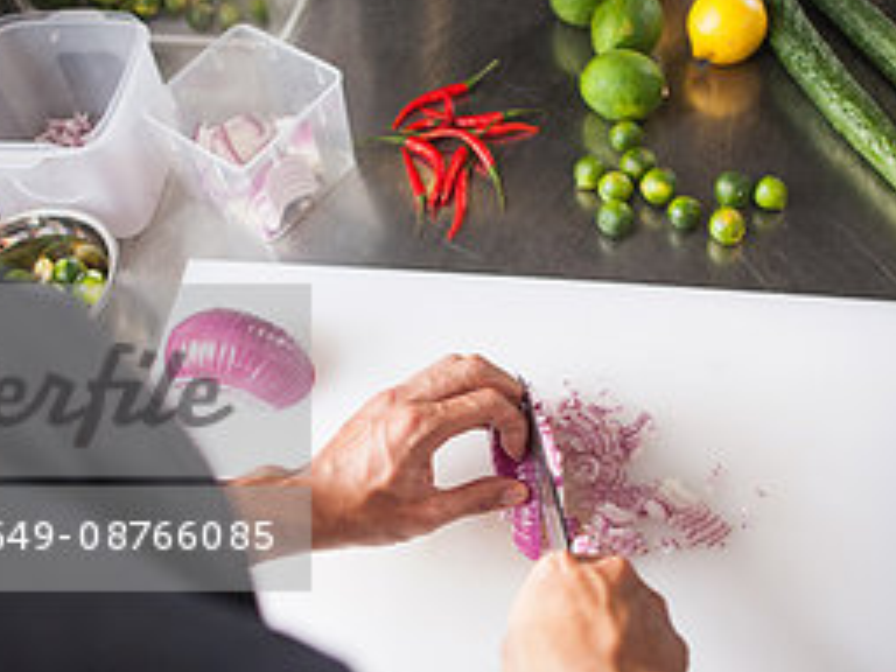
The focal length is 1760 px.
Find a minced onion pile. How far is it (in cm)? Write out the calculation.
Pixel: (614, 488)
Opposite edges: (537, 411), (712, 547)
Apparent size = √((712 - 537)² + (547 - 411)²) = 222 px
Real size ≈ 13.0 cm
Distance from the camera = focal length × real size / apparent size = 1760 × 13.0 / 222 = 103.1 cm
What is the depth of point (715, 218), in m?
1.12
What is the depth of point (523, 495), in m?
1.01
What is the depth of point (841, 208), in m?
1.13
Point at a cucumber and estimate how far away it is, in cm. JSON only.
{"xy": [852, 99], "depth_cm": 113.1}
